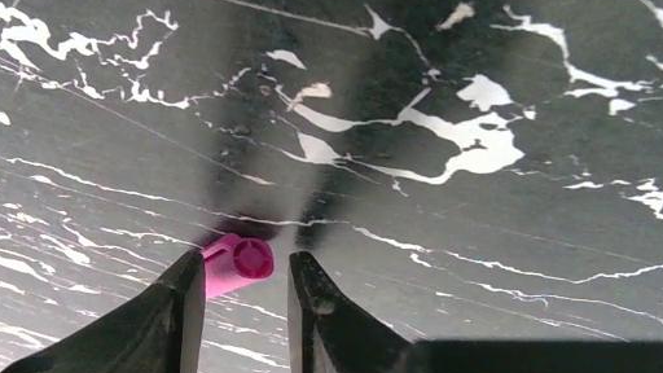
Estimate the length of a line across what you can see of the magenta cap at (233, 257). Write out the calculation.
True size ~ 1.5 cm
Edges: (225, 234), (244, 287)
Apparent size = sqrt((244 - 225)**2 + (287 - 234)**2) = 56 px
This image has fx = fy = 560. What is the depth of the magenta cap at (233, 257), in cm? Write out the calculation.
Depth = focal length * true size / apparent size = 560 * 1.5 / 56 = 15.0 cm
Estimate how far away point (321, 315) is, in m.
0.098
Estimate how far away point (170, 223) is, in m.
0.155
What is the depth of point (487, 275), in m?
0.134
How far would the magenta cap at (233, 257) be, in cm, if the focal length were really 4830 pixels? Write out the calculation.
Depth = focal length * true size / apparent size = 4830 * 1.5 / 56 = 129.4 cm
